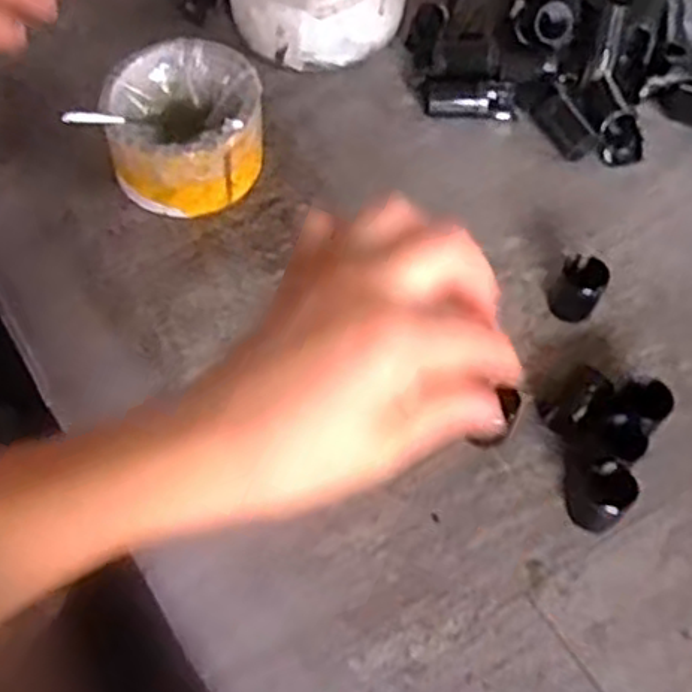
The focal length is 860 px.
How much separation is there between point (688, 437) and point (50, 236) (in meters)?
0.34

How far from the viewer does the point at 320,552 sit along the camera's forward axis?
15.22 inches

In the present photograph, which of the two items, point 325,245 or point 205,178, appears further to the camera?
point 205,178

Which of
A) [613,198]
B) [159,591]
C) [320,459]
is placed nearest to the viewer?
[320,459]

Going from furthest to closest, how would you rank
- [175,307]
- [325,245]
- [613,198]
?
1. [613,198]
2. [175,307]
3. [325,245]

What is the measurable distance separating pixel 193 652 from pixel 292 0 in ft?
1.22

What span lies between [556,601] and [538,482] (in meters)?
0.06

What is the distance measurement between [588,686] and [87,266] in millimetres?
318

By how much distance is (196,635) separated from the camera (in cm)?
36.6

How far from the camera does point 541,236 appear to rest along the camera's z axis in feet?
1.59

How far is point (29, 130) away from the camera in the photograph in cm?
50.8

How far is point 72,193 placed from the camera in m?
0.49

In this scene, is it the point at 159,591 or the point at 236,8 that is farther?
the point at 236,8

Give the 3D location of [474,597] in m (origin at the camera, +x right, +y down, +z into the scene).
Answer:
(0.054, 0.110, 0.381)

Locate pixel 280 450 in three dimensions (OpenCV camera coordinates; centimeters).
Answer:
(-2.3, 3.6, 29.1)

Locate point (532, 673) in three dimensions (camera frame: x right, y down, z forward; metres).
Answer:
(0.076, 0.137, 0.366)

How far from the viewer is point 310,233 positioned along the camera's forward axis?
33.1 centimetres

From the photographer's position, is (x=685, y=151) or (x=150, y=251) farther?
(x=685, y=151)

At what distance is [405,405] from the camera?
0.989 feet

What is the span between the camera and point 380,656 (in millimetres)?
365

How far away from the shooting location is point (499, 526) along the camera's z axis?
399mm

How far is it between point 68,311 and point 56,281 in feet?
0.07

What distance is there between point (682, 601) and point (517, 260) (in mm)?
188
